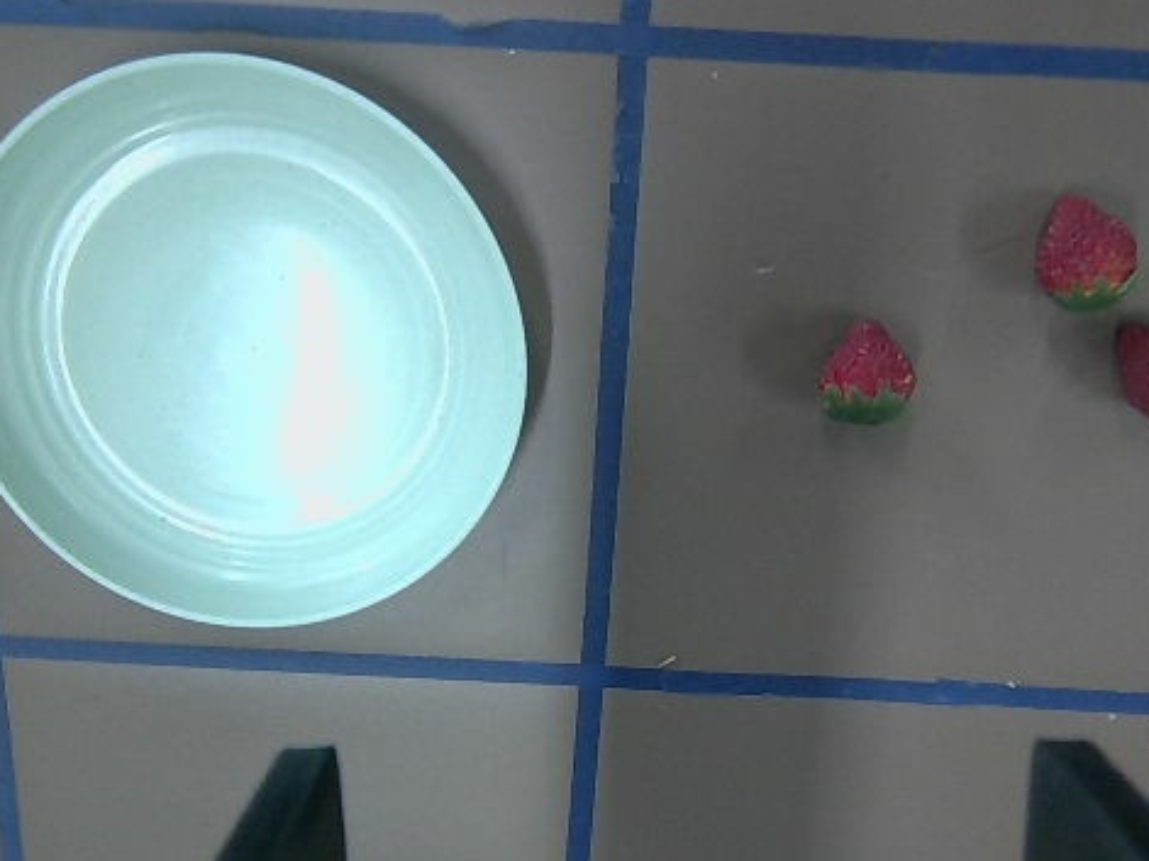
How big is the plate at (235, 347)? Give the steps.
True size ≈ 19.7 cm
Opposite edges: (40, 110), (426, 572)
Apparent size = √((426 − 40)² + (572 − 110)²) = 602 px
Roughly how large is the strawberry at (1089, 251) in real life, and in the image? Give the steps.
True size ≈ 3.2 cm
Opposite edges: (1062, 306), (1107, 216)
Apparent size = √((1107 − 1062)² + (306 − 216)²) = 101 px
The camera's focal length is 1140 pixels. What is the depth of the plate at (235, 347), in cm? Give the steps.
Depth = focal length × true size ÷ apparent size = 1140 × 19.7 ÷ 602 = 37.3 cm
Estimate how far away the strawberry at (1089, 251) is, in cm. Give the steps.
Depth = focal length × true size ÷ apparent size = 1140 × 3.2 ÷ 101 = 36.1 cm
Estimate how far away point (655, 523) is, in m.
0.434
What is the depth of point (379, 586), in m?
0.419
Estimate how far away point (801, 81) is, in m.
0.382
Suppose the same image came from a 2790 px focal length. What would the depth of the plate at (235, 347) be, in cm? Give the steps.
Depth = focal length × true size ÷ apparent size = 2790 × 19.7 ÷ 602 = 91.3 cm
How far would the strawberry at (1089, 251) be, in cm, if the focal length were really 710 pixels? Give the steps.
Depth = focal length × true size ÷ apparent size = 710 × 3.2 ÷ 101 = 22.5 cm
